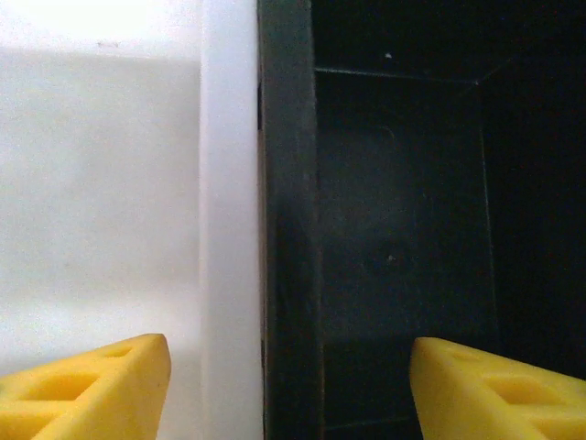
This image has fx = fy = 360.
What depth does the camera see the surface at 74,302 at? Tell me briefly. From the lens, the surface at 74,302 is about 12.6 cm away.
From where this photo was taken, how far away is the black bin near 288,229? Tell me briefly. From the viewpoint of this photo, the black bin near 288,229 is 6.4 cm away.
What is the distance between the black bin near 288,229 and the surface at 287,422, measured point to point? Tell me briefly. The black bin near 288,229 and the surface at 287,422 are 3.2 cm apart.
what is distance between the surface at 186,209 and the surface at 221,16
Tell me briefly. The Euclidean distance from the surface at 186,209 to the surface at 221,16 measures 8.1 cm.
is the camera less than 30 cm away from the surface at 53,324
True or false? true
